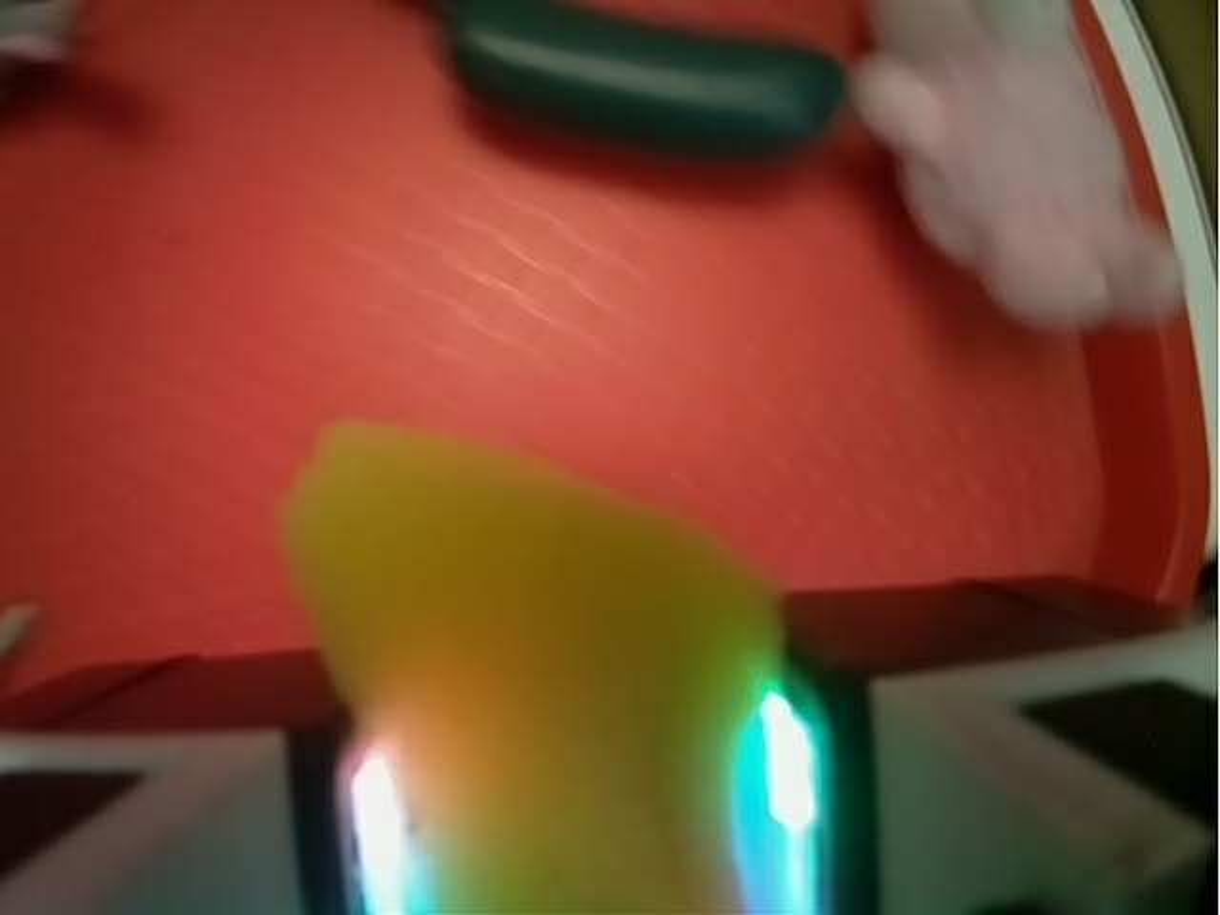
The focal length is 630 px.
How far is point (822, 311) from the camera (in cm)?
13.2
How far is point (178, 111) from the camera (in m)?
0.123
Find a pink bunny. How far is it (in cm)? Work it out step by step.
Location: (976, 86)
Opposite edges: (910, 206), (1107, 121)
Size in the image = sqrt((1107 - 910)^2 + (206 - 121)^2) = 215 px
Actual size ≈ 3.8 cm
Distance = focal length * actual size / size in the image = 630 * 3.8 / 215 = 11.1 cm
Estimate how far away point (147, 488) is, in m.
0.130
